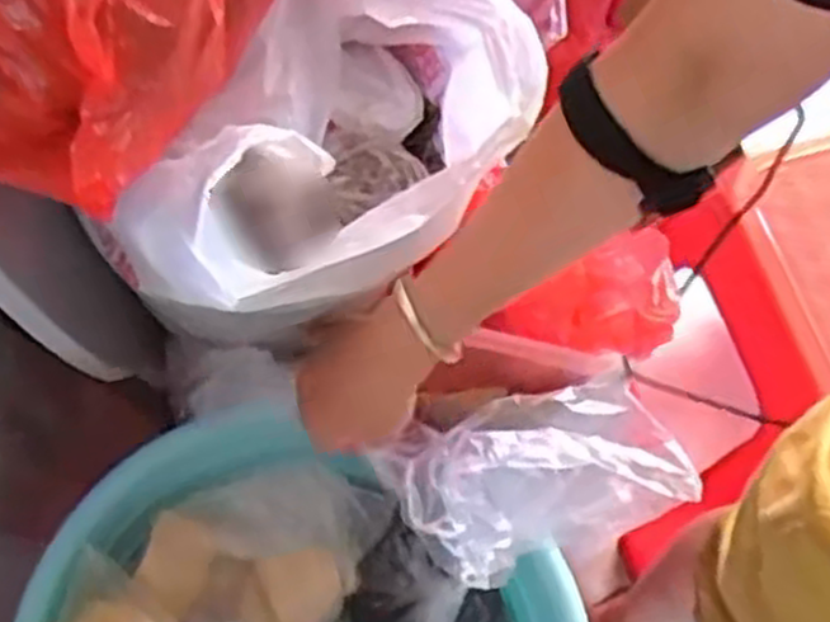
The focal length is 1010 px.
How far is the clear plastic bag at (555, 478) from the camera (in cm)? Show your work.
Edges: (408, 527), (673, 436)
Physical size ~ 16.4 cm
Apparent size = sqrt((673 - 408)**2 + (527 - 436)**2) = 280 px
Depth = focal length * physical size / apparent size = 1010 * 16.4 / 280 = 59.2 cm
